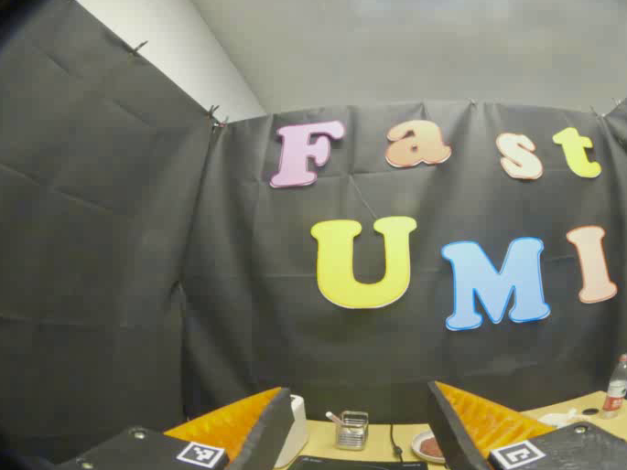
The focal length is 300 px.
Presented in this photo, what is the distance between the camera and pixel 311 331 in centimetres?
93.4

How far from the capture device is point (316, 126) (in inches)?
49.00

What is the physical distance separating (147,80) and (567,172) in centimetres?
185.7

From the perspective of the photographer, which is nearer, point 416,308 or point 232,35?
point 416,308

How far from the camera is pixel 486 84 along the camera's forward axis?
2.00 meters

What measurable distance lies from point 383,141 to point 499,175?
1.624 ft

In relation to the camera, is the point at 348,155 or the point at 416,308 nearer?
the point at 416,308

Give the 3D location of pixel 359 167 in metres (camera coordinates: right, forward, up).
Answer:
(0.173, 1.104, 0.299)

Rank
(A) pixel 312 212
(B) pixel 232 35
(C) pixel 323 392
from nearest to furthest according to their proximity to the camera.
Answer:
(C) pixel 323 392 → (A) pixel 312 212 → (B) pixel 232 35

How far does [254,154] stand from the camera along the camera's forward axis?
1267 mm

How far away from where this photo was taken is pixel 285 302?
0.98 meters

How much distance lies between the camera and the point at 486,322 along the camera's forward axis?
0.80 metres

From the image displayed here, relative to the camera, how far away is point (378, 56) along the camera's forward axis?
212.0cm

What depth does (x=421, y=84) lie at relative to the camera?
2.29 m

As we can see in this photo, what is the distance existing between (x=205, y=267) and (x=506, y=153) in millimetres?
1317

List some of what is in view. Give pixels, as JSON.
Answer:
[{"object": "bottle", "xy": [615, 387]}, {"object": "wire basket", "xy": [351, 430]}]

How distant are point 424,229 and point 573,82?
2506mm

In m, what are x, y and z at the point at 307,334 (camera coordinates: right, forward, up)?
(-0.030, 0.935, -0.378)
